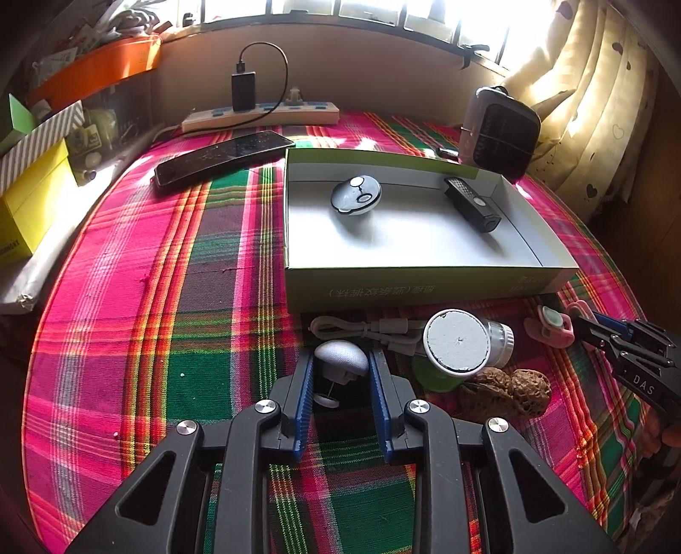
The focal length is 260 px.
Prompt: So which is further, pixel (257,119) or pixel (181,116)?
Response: pixel (181,116)

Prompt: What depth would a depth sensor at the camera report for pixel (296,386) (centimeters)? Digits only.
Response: 9.0

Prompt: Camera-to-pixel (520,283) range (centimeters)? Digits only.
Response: 15.6

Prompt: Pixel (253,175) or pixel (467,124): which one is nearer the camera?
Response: pixel (253,175)

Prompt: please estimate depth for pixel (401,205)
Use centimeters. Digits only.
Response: 22.2

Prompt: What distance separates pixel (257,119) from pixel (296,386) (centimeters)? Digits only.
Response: 39.3

